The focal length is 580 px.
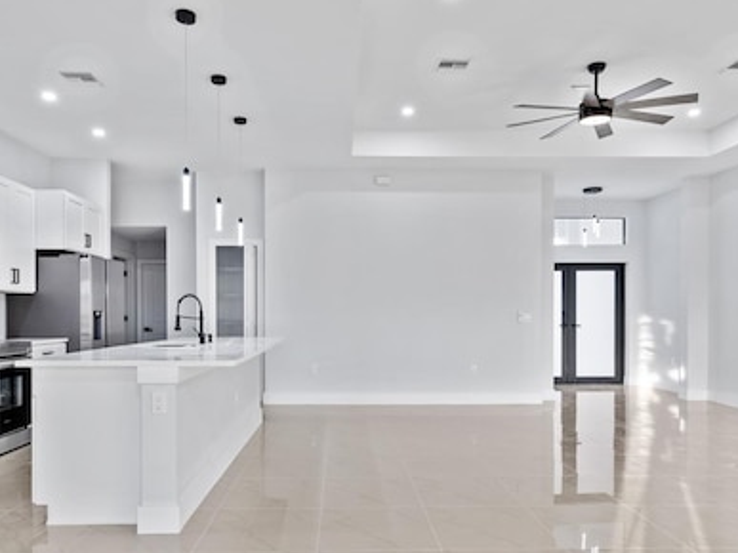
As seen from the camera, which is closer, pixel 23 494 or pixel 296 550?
pixel 296 550

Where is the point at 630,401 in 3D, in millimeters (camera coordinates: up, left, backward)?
(-1643, -3391, -7583)

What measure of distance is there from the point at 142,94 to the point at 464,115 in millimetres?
3160

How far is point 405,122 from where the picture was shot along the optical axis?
641cm

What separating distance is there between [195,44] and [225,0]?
2.02 feet

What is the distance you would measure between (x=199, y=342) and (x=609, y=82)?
423 cm

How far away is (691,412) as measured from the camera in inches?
264

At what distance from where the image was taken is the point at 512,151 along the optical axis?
675cm

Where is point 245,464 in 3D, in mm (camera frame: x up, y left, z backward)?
(-1411, 932, -4231)

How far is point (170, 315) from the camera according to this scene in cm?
755

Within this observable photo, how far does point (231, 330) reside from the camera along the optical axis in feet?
24.0

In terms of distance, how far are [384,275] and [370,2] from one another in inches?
149

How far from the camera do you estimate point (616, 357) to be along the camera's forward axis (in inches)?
374

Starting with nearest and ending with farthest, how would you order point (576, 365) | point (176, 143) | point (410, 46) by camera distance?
point (410, 46)
point (176, 143)
point (576, 365)

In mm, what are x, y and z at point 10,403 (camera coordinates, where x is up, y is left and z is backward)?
(-1058, 2983, -4672)

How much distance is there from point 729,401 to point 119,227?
816 cm

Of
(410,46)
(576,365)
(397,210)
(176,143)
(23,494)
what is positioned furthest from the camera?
(576,365)

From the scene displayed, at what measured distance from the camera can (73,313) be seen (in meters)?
5.64

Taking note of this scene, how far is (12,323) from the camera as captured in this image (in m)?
5.67

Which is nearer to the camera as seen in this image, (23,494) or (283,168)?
(23,494)

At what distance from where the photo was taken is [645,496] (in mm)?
3575

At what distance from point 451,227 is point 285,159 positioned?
219cm

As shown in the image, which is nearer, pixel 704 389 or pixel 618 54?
pixel 618 54
